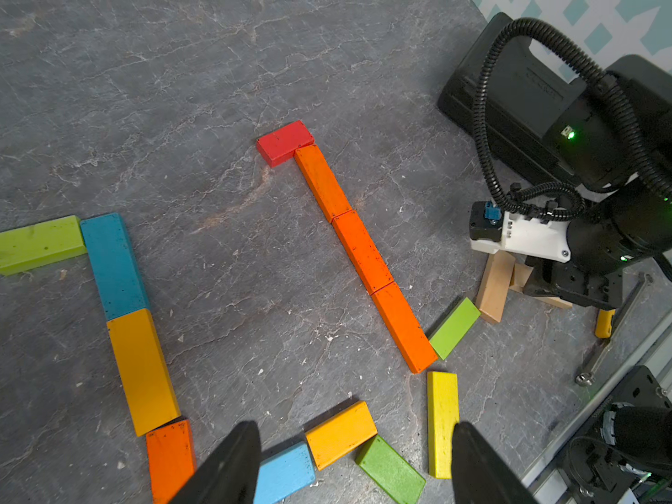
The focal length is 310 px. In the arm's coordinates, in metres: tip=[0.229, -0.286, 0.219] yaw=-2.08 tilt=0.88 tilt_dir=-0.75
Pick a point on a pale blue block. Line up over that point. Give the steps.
Pale blue block: pixel (286, 473)
Where the gripper would land: (289, 411)
Error right in the picture ≈ 0.000 m
Error up in the picture ≈ -0.043 m
Picture right, in the arm's axes = (cos(yaw), sin(yaw)) = (cos(-2.08), sin(-2.08)) = (-0.487, -0.873)
Picture up, in the arm's axes = (-sin(yaw), cos(yaw)) = (0.873, -0.487)
Move = error right × picture right + error up × picture up = 0.000 × (-0.487, -0.873) + (-0.043) × (0.873, -0.487) = (-0.038, 0.021) m
New position = tip + move = (0.229, -0.286) + (-0.038, 0.021) = (0.191, -0.265) m
Distance to move = √((-0.038)² + 0.021²) = 0.043 m
Lined up already (within 0.02 m)? 0.043 ≥ 0.02, so no
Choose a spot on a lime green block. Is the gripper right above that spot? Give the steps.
Lime green block: pixel (24, 248)
Where the gripper would land: (289, 411)
Error right in the picture ≈ -0.223 m
Error up in the picture ≈ 0.117 m
Picture right, in the arm's axes = (cos(yaw), sin(yaw)) = (cos(-2.08), sin(-2.08)) = (-0.487, -0.873)
Picture up, in the arm's axes = (-sin(yaw), cos(yaw)) = (0.873, -0.487)
Move = error right × picture right + error up × picture up = -0.223 × (-0.487, -0.873) + 0.117 × (0.873, -0.487) = (0.211, 0.138) m
New position = tip + move = (0.229, -0.286) + (0.211, 0.138) = (0.440, -0.148) m
Distance to move = √(0.211² + 0.138²) = 0.252 m
Lined up (within 0.02 m)? 0.252 ≥ 0.02, so no
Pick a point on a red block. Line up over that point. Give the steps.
Red block: pixel (277, 145)
Where the gripper would land: (289, 411)
Error right in the picture ≈ -0.034 m
Error up in the picture ≈ 0.260 m
Picture right, in the arm's axes = (cos(yaw), sin(yaw)) = (cos(-2.08), sin(-2.08)) = (-0.487, -0.873)
Picture up, in the arm's axes = (-sin(yaw), cos(yaw)) = (0.873, -0.487)
Move = error right × picture right + error up × picture up = -0.034 × (-0.487, -0.873) + 0.260 × (0.873, -0.487) = (0.244, -0.097) m
New position = tip + move = (0.229, -0.286) + (0.244, -0.097) = (0.473, -0.383) m
Distance to move = √(0.244² + (-0.097)²) = 0.263 m
Lined up already (within 0.02 m)? 0.263 ≥ 0.02, so no
